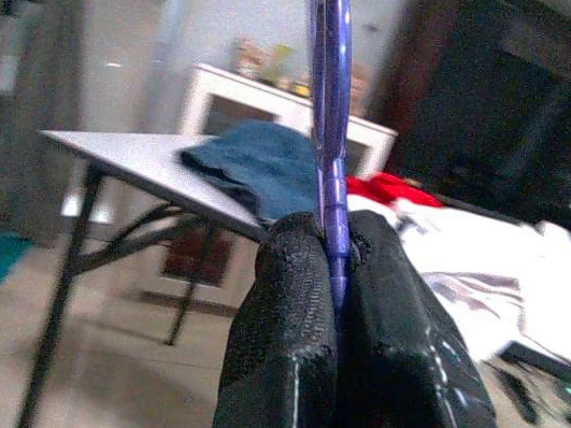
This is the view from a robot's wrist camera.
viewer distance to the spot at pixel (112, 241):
83 centimetres
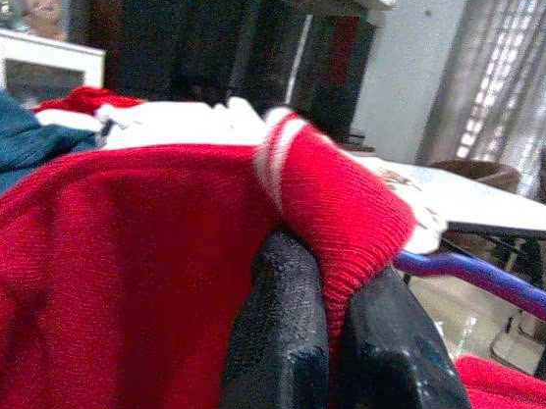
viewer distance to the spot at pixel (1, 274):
11 centimetres
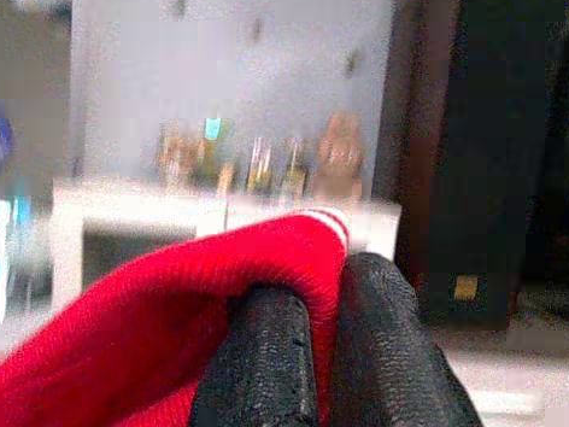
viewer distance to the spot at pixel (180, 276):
8 centimetres
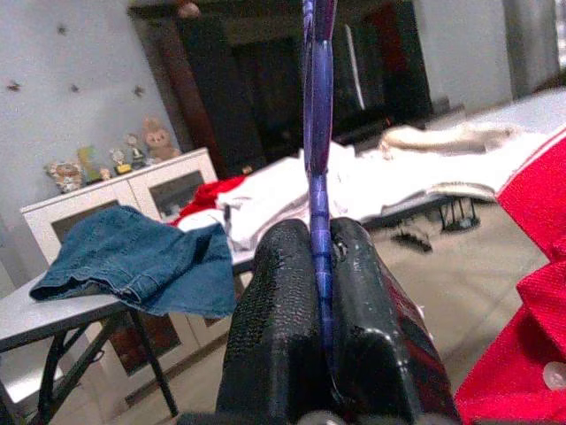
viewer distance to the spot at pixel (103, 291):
59 centimetres
